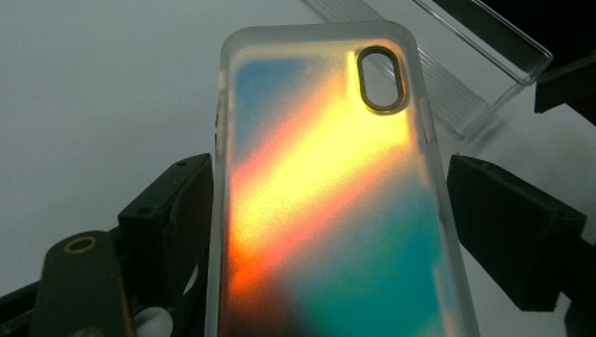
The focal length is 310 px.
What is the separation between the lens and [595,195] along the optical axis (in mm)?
306

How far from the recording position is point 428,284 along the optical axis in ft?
0.256

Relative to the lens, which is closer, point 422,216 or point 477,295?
point 422,216

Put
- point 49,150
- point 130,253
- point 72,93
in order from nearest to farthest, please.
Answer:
point 130,253 → point 49,150 → point 72,93

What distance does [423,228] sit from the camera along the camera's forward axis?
82 mm

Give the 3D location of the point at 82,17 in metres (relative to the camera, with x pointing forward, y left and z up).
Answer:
(0.229, 0.163, 0.114)

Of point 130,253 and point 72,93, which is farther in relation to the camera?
point 72,93

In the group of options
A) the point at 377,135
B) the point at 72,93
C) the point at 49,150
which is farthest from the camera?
the point at 72,93

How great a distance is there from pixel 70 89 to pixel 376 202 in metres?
0.208

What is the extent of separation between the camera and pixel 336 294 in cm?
7.8

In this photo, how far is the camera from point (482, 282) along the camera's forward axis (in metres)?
0.208

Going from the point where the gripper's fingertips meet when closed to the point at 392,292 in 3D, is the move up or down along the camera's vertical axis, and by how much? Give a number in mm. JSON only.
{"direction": "down", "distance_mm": 25}

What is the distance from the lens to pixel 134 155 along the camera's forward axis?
0.182 m

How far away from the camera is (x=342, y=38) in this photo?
0.326 ft

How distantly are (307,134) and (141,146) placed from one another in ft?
0.448

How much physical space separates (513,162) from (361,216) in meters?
0.289

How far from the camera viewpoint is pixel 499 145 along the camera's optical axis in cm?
30.5

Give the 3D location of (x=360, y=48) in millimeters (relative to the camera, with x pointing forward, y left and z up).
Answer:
(99, -21, 39)

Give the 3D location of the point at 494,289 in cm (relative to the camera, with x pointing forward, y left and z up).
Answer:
(20.8, -13.7, -8.5)

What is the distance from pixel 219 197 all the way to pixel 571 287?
0.283ft

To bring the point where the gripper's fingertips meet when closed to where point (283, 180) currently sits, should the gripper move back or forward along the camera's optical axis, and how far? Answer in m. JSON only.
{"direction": "back", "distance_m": 0.025}

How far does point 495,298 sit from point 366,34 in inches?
8.00

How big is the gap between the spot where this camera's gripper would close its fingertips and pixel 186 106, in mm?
143

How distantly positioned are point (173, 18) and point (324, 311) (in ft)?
0.884

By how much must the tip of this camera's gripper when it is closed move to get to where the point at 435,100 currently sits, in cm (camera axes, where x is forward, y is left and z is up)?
(19.7, -13.1, 7.6)

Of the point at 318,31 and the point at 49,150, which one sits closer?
the point at 318,31

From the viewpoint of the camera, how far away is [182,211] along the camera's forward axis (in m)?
0.074
